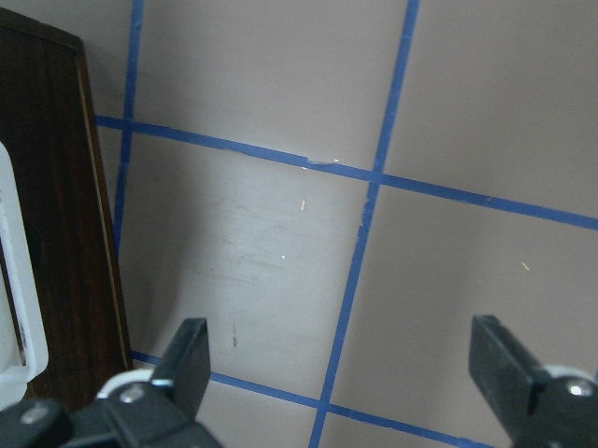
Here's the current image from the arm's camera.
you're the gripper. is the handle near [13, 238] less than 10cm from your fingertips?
Nope
